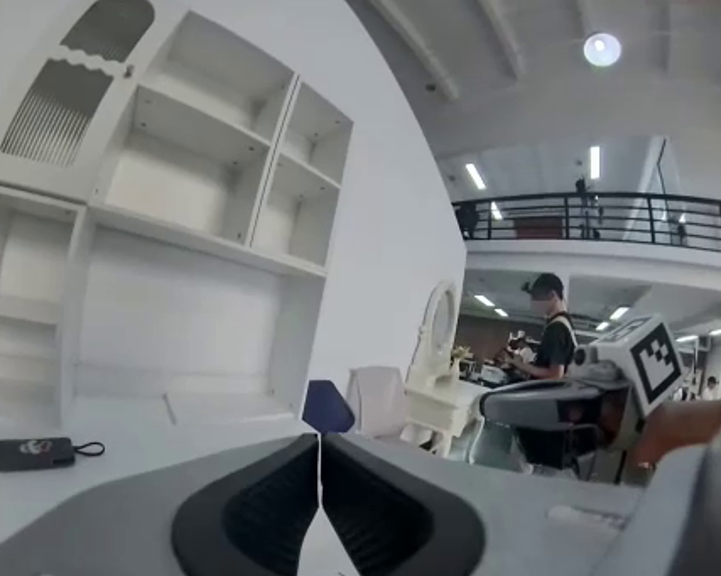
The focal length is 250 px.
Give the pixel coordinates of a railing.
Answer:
(596, 211)

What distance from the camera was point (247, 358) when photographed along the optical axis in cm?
88.8

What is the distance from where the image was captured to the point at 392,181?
1568 millimetres

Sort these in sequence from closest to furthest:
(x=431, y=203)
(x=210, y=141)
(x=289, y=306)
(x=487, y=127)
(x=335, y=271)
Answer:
(x=210, y=141), (x=289, y=306), (x=335, y=271), (x=431, y=203), (x=487, y=127)

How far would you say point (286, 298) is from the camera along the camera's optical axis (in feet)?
3.186

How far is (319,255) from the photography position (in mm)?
876

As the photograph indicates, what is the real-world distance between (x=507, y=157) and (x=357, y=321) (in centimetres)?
510.2

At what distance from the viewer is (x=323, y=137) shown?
3.381 ft

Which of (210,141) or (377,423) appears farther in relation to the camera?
(377,423)

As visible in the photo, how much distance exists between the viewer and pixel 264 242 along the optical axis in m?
0.923

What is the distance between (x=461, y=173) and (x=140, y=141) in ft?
18.903

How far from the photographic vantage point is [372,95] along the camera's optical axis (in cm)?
140.5

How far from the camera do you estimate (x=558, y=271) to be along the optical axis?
3562 millimetres

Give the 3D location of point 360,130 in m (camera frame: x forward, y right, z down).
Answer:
(1.331, 0.019, -0.884)

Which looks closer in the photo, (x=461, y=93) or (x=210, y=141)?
(x=210, y=141)

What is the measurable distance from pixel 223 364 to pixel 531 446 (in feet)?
3.001

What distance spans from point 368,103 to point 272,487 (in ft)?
5.795

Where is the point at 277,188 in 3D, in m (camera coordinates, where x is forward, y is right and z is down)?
(0.928, -0.312, -0.393)
